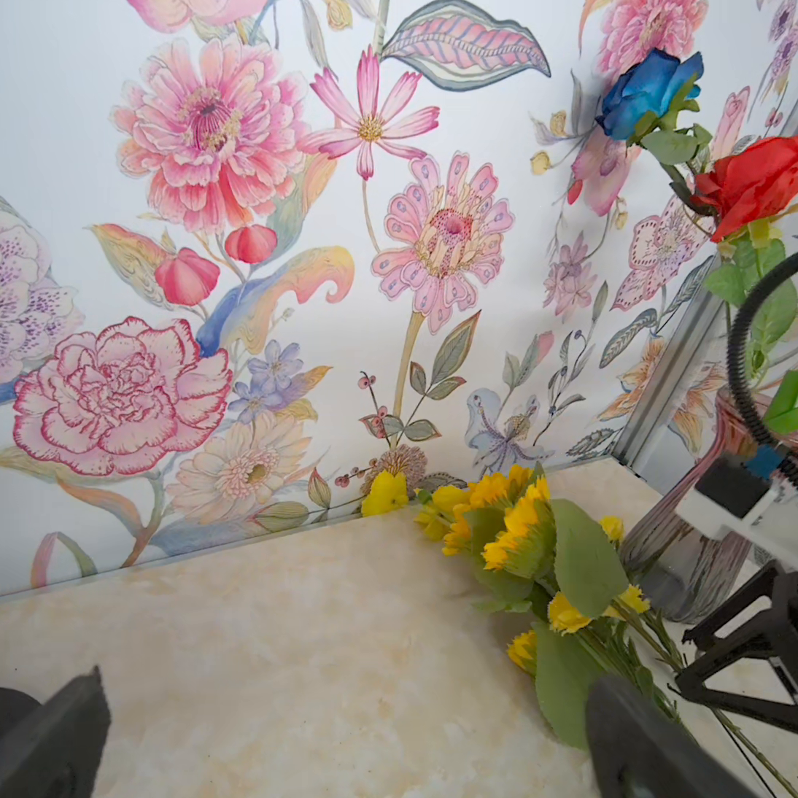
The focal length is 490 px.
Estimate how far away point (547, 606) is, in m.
0.405
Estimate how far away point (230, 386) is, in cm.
41.9
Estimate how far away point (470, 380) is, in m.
0.560
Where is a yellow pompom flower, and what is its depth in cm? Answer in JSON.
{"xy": [522, 651], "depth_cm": 41.4}
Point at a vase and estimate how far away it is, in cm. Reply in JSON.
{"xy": [683, 567], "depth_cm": 49.5}
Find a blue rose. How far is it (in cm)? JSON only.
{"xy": [648, 86], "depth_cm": 39.8}
